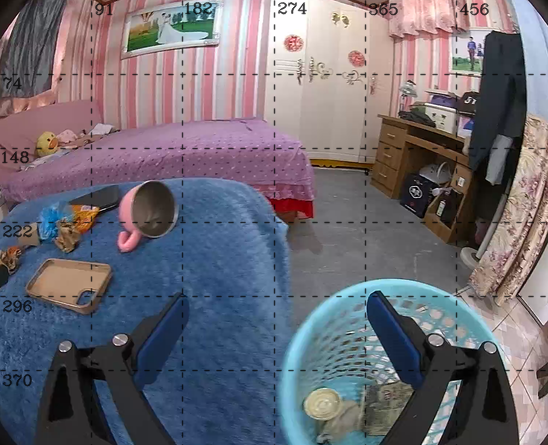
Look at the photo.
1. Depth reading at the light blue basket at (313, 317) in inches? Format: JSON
{"estimate_in": 7.4}
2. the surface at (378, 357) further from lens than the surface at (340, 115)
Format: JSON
{"estimate": false}
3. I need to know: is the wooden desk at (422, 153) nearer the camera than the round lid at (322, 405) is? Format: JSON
{"estimate": false}
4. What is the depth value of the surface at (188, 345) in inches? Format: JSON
{"estimate_in": 6.1}
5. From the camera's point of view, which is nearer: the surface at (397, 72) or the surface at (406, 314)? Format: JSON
{"estimate": "surface at (406, 314)"}
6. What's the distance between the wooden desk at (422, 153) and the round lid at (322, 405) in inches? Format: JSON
{"estimate_in": 80.8}
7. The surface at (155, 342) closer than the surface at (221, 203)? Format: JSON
{"estimate": true}
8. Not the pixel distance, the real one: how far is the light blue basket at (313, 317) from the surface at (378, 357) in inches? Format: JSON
{"estimate_in": 7.7}
